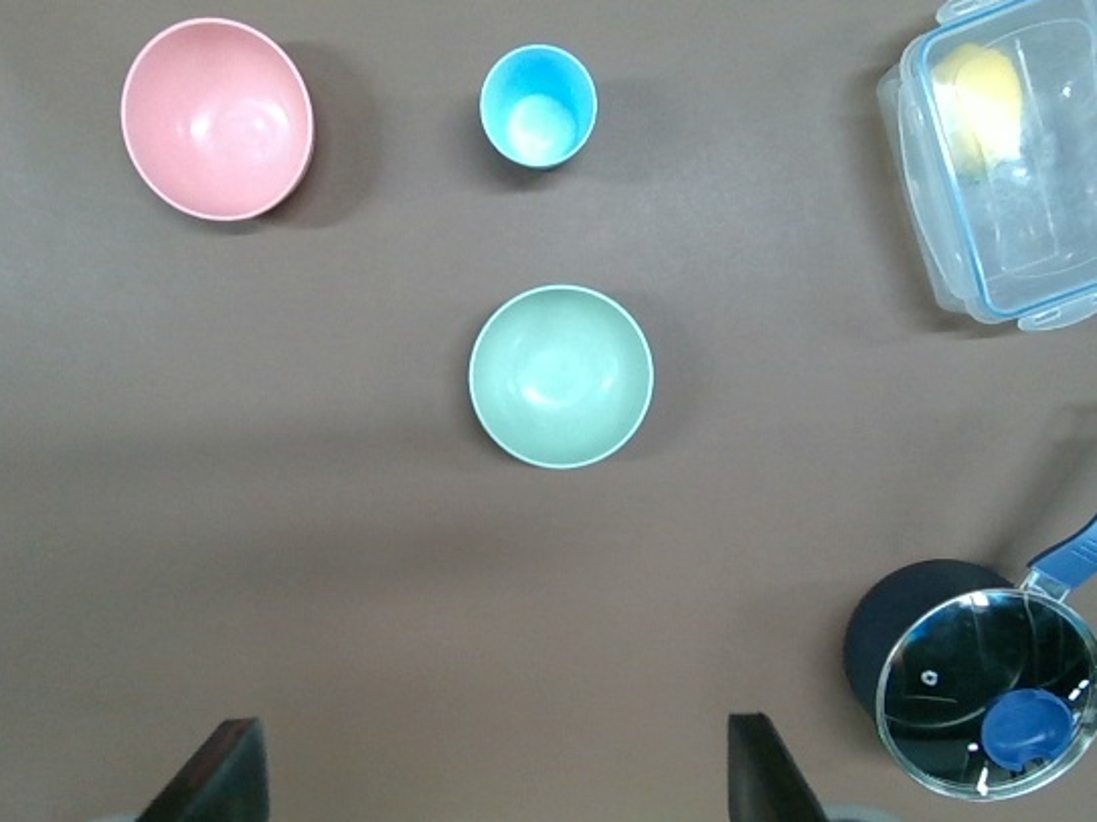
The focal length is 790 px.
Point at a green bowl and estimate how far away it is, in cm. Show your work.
Pixel: (561, 367)
Opposite edges: (470, 377), (652, 377)
Size in pixels = 652 - 470 = 182 px
Real size ≈ 13.8 cm
Distance = focal length * real size / size in pixels = 790 * 13.8 / 182 = 59.9 cm
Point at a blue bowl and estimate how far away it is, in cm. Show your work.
Pixel: (539, 94)
Opposite edges: (538, 45), (538, 167)
Size in pixels = 167 - 45 = 122 px
Real size ≈ 8.4 cm
Distance = focal length * real size / size in pixels = 790 * 8.4 / 122 = 54.4 cm
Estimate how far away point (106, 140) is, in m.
0.60
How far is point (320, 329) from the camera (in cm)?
62.3
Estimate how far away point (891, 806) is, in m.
0.69
